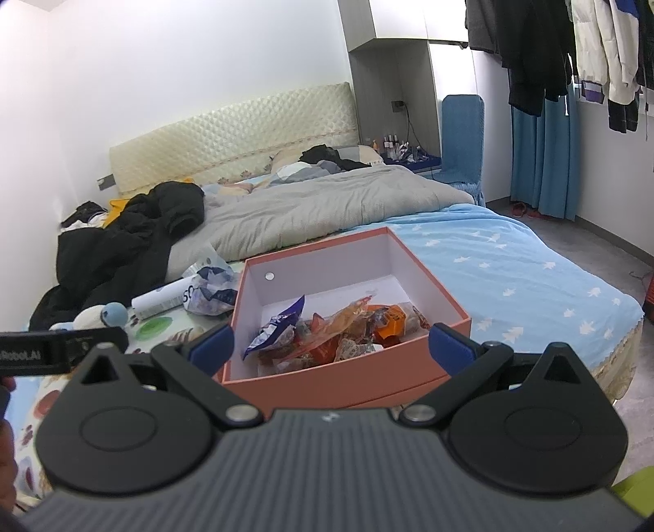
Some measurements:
Tell me the distance between the camera and pixel x=307, y=173. (Unit: cm) -> ~138.9 centimeters
Who's farther from the camera here, the blue sheet near x=511, y=270 or the orange packet near x=388, y=323? -> the blue sheet
Give me the range from the camera to pixel x=484, y=377. (Unit: cm) -> ~6.7 centimeters
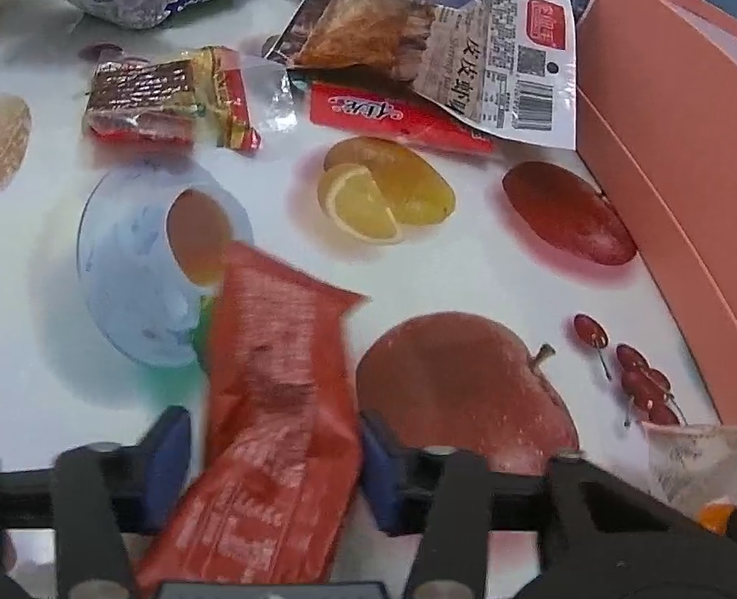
Tell me the distance between the camera and the white label near x=438, y=38. (Unit: cm) -> ~30.3 centimeters
Who's farther from the camera here, the dark red packet near x=165, y=105 or the red snack packet near x=274, y=406? -> the dark red packet
Give me the range from the camera to pixel x=286, y=493. (Unit: cm) -> ~12.4 centimeters
